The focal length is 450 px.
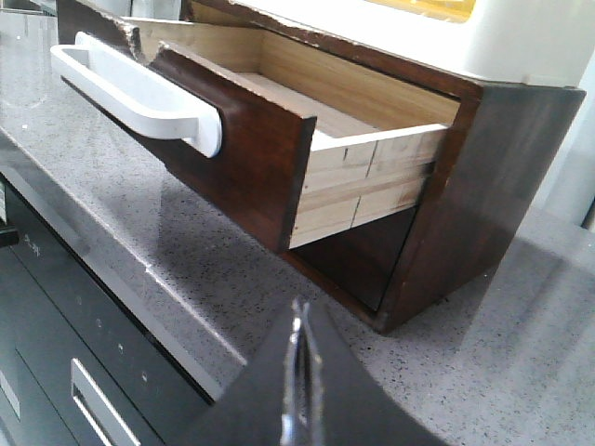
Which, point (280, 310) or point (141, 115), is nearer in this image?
point (141, 115)

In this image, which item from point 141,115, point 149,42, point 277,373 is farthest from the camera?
point 149,42

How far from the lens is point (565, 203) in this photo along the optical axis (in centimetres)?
71.1

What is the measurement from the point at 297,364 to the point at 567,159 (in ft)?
2.38

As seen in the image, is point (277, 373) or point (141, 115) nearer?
point (277, 373)

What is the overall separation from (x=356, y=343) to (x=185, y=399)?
17.0 cm

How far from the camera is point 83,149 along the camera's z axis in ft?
1.89

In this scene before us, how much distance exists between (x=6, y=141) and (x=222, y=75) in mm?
447

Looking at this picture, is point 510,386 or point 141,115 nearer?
point 141,115

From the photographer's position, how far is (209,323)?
349 mm

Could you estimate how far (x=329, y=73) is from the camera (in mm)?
486

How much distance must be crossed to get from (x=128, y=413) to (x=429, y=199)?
0.41 m

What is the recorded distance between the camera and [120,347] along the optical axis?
1.600ft

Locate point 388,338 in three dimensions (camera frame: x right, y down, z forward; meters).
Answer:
(0.071, 0.102, 0.374)

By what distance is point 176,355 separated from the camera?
396mm

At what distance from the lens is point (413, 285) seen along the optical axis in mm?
366

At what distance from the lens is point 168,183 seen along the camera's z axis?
54.2 centimetres

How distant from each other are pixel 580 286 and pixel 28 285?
2.377 feet

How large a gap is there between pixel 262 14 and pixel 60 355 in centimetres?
51.6

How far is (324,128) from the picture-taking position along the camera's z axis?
41.9 centimetres

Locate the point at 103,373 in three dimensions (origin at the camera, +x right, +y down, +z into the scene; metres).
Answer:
(-0.228, 0.185, 0.530)

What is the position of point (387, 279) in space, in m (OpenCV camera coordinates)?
(0.068, 0.052, 0.360)

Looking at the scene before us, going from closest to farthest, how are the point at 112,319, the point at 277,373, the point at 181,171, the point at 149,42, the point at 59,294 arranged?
the point at 277,373, the point at 181,171, the point at 149,42, the point at 112,319, the point at 59,294
